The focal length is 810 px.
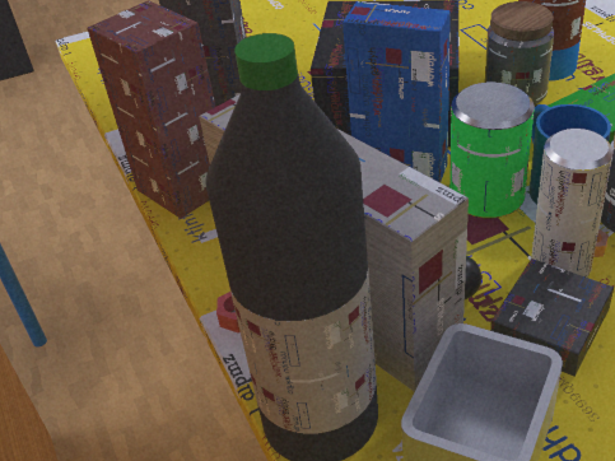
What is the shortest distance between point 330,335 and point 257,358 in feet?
0.18

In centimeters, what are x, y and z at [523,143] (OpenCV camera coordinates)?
(19.4, -7.8, 71.5)

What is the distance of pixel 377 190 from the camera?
22.12 inches

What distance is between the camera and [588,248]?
66.2cm

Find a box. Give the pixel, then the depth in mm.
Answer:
(554, 311), 633 mm

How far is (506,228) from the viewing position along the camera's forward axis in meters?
0.75

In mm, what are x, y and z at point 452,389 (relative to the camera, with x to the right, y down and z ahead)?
(112, 123, 619)

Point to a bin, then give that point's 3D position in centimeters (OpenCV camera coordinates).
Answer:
(483, 414), at (13.1, 13.8, 59.8)

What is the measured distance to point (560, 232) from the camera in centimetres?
64.9

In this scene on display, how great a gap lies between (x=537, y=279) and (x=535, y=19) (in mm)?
327

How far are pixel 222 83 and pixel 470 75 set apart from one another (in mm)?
302

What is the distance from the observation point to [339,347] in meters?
0.51

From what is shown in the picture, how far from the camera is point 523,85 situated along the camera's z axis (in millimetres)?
874

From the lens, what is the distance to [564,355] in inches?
23.99

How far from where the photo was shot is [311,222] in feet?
1.43

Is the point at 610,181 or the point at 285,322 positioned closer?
the point at 285,322

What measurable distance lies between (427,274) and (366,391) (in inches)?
3.61
